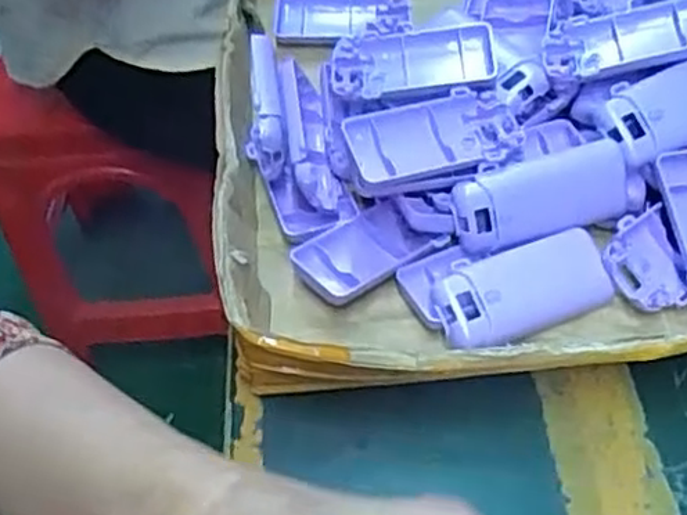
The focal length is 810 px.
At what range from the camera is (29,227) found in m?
1.11

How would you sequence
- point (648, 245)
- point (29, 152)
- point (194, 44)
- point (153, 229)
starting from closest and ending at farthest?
point (648, 245)
point (194, 44)
point (29, 152)
point (153, 229)

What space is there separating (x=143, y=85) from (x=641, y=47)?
1.838 feet

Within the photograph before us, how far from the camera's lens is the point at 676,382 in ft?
1.31

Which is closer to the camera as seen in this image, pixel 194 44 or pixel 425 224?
pixel 425 224

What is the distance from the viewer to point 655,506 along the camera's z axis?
0.37m

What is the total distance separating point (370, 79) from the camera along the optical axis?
0.49 metres

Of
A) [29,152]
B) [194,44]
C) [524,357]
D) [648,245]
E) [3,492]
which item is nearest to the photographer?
[3,492]

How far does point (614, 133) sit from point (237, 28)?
0.794 ft

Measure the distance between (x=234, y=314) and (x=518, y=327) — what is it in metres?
0.14

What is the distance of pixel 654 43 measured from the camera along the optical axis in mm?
453

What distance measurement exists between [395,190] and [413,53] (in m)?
0.10

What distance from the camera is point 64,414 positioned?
29.7 cm

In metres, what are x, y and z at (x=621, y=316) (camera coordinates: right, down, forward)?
(0.145, 0.031, 0.420)

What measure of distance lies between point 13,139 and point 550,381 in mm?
830

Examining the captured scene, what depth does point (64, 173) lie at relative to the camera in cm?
105.5

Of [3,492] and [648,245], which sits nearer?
[3,492]

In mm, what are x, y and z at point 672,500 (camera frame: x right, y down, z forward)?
(151, 111, 368)

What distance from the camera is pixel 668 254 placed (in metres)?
0.43

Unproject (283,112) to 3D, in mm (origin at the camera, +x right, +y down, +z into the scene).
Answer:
(-34, -81, 458)

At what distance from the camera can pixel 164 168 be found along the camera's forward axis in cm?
101.4

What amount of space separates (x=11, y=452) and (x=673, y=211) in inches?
13.29

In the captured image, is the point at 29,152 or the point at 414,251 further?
the point at 29,152
